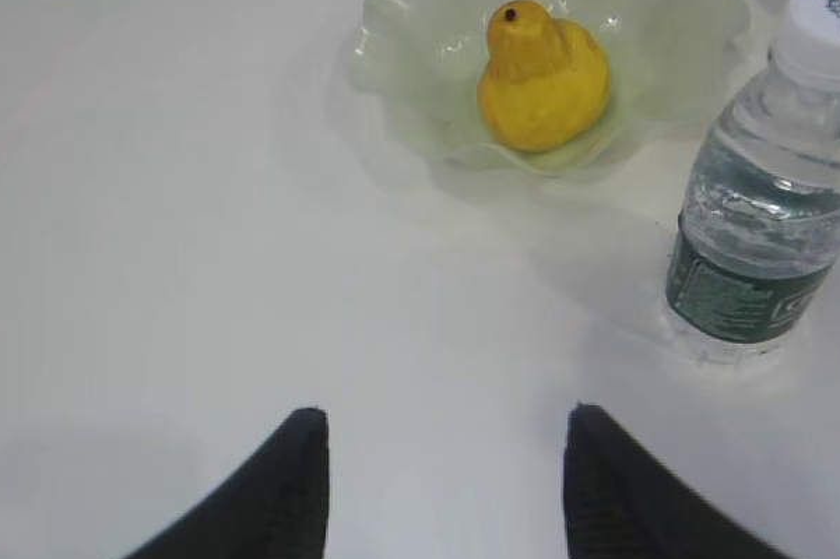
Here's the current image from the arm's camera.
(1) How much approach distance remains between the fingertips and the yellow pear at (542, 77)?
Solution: ~27.3 centimeters.
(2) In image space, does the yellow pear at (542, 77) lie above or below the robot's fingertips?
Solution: Above.
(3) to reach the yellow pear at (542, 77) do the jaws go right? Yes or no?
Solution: Yes.
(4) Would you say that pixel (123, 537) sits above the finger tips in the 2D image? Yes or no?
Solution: No.
